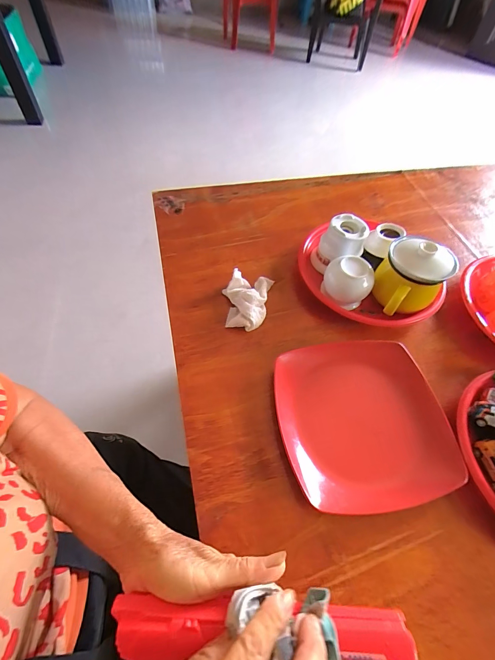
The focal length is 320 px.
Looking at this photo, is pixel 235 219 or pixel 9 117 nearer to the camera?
pixel 235 219

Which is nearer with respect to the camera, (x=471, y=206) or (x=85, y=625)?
(x=85, y=625)

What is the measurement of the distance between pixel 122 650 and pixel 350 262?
0.482 m

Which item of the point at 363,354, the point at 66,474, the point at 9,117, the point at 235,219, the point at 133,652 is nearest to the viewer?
the point at 133,652

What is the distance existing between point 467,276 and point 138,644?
0.640m

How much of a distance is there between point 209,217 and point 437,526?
23.18 inches

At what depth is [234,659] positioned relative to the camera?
0.181 metres

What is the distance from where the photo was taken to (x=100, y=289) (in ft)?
4.206

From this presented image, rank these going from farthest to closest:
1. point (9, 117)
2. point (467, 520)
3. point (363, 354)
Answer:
1. point (9, 117)
2. point (363, 354)
3. point (467, 520)

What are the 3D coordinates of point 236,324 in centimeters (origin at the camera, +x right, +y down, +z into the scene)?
(-1.6, -0.9, 47.2)

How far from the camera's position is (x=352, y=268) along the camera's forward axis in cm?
47.9

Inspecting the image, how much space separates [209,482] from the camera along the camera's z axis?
1.191 ft

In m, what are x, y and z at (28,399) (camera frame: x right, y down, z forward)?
(-0.207, 0.066, 0.301)

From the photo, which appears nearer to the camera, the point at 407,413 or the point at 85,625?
the point at 85,625

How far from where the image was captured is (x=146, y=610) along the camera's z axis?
218 millimetres

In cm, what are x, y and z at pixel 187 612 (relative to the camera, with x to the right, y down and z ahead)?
(-4.1, 19.4, 21.8)

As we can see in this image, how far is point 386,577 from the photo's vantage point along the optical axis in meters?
0.324

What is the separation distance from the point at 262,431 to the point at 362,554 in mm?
163

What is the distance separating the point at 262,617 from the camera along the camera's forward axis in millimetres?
202

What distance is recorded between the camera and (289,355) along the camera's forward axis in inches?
17.05

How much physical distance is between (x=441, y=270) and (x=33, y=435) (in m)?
0.520

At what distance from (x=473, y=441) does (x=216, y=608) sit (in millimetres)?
356

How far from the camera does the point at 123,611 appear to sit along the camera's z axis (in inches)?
8.55
